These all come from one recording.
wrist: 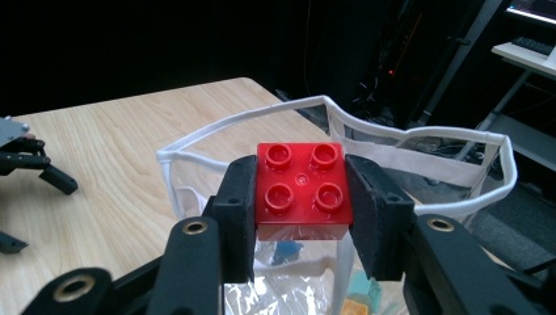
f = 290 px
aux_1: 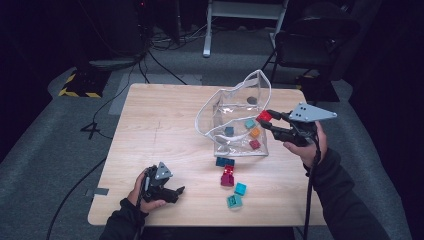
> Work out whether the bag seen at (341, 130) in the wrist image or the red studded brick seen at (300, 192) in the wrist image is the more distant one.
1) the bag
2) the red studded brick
1
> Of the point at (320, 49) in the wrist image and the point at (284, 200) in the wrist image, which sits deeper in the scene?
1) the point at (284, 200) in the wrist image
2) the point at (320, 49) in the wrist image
2
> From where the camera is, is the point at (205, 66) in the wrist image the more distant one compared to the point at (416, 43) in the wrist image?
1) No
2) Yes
1
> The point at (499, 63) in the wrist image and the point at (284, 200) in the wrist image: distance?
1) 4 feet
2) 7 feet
2
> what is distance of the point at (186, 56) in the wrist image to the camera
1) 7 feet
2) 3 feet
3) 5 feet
3
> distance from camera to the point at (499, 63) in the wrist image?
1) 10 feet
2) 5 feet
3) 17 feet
2
